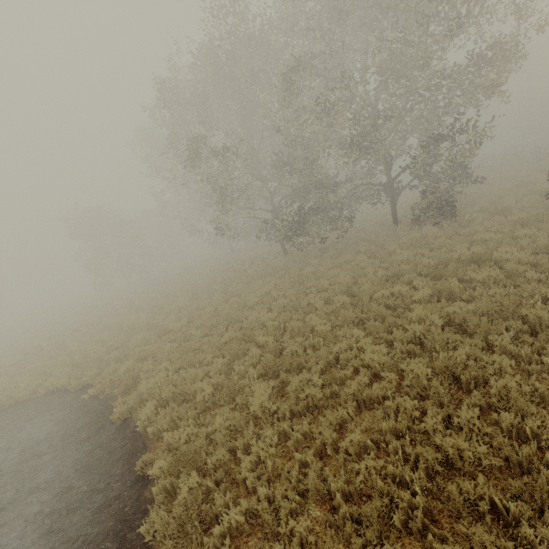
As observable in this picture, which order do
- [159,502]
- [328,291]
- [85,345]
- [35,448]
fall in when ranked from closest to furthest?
[159,502] → [35,448] → [328,291] → [85,345]

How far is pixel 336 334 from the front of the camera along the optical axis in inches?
320

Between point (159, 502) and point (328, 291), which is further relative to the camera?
point (328, 291)

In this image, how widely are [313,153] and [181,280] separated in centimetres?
1995

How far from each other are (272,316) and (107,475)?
21.2 ft

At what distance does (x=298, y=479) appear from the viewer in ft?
14.7

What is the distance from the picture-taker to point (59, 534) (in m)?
5.24

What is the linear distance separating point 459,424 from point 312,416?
8.59 feet

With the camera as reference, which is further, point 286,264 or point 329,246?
point 329,246

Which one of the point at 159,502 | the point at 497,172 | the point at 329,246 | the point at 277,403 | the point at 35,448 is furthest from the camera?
the point at 497,172

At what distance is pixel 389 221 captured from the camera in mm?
23047

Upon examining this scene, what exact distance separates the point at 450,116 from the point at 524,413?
1980cm

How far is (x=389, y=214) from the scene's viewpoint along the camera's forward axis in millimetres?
25906

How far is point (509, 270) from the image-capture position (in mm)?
8320

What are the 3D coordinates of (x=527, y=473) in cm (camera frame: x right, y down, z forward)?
(346, 271, 375)

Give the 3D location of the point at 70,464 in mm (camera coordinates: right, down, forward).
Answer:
(-5268, 4913, 7098)

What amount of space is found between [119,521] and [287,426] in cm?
350

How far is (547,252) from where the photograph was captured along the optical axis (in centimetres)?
888

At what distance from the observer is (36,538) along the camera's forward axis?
5.35m

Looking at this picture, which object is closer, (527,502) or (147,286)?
(527,502)
